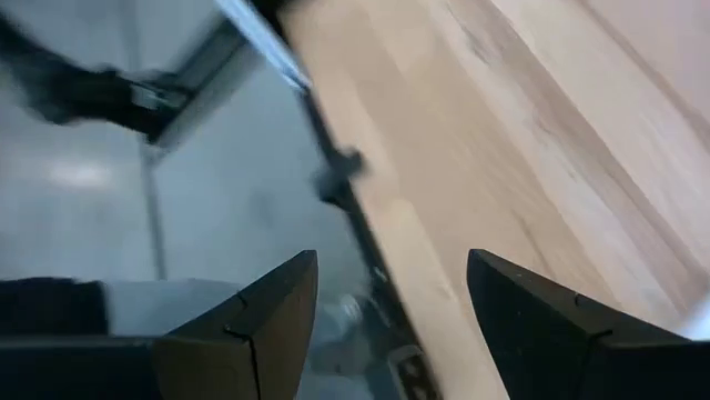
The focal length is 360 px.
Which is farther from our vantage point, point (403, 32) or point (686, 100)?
point (403, 32)

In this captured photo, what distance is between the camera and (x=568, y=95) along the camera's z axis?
0.25m

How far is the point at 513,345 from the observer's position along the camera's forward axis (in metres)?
0.08

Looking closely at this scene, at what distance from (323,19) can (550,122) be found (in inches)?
10.64

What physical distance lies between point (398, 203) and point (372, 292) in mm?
80

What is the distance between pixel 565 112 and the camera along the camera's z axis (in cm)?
25.2

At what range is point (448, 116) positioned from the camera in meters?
0.30

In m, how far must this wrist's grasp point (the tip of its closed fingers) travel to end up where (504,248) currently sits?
0.18

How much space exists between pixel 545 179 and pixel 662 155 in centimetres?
6.6

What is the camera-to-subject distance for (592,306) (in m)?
0.07

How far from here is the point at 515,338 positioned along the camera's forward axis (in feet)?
0.26

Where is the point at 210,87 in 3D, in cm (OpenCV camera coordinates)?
(-20.1, -15.9, 49.0)

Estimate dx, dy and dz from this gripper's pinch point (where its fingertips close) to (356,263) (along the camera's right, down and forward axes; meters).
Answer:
(-0.011, 0.036, 0.217)

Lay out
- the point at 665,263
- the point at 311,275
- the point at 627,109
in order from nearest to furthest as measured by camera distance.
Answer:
the point at 311,275, the point at 665,263, the point at 627,109

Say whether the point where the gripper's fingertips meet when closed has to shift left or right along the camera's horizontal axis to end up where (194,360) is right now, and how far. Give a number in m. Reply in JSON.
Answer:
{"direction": "left", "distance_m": 0.030}

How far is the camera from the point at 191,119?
52.9 cm

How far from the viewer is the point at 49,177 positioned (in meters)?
2.57

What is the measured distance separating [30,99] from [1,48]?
0.06m

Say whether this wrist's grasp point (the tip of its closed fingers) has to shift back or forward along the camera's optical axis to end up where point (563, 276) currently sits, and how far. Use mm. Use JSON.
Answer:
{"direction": "forward", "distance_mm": 128}

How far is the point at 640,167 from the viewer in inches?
8.82

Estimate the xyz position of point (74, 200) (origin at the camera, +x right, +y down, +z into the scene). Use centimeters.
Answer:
(-182.5, -1.7, 229.8)

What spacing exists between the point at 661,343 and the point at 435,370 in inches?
9.87

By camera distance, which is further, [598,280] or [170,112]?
[170,112]

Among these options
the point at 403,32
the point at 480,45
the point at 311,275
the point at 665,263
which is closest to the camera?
the point at 311,275

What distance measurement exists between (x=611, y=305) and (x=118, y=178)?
236.4 cm

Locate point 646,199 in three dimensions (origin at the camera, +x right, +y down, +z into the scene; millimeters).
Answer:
(179, -2, 220)
